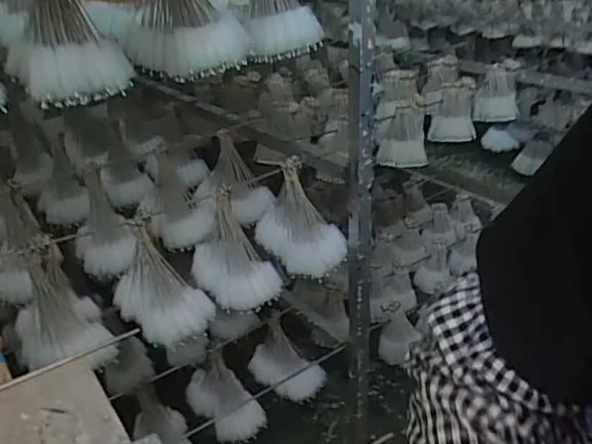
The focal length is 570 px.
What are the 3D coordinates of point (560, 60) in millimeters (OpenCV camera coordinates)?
(1124, -686, 2409)

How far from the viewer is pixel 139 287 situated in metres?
0.882

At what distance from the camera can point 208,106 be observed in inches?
50.38

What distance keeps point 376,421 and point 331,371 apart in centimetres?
18.1

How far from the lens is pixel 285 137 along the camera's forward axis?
1.103 meters

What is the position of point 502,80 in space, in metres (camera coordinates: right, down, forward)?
(0.478, -0.328, 1.311)

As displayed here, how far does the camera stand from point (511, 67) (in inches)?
51.86

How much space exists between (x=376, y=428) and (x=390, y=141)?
27.48 inches

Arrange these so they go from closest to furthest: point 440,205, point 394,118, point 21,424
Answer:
1. point 21,424
2. point 394,118
3. point 440,205

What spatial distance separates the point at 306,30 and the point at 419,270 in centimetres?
79.9

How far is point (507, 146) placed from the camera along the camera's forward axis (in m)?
2.297

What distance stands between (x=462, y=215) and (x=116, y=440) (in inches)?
48.10

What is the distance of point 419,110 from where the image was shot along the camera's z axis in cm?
120.9

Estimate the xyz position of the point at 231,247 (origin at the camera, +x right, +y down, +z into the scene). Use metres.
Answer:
(-0.110, 0.043, 0.965)

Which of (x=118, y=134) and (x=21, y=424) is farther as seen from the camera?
(x=118, y=134)

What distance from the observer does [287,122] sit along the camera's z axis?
119.9 cm

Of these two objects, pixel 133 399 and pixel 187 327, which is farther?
pixel 133 399

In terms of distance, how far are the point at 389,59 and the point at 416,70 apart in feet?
0.814

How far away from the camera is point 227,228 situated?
0.912 meters

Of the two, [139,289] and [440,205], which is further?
[440,205]

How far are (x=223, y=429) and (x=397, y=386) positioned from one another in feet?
1.713

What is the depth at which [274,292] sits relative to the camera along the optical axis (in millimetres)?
944

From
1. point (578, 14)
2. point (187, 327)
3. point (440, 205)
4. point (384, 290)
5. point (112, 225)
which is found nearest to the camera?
point (187, 327)
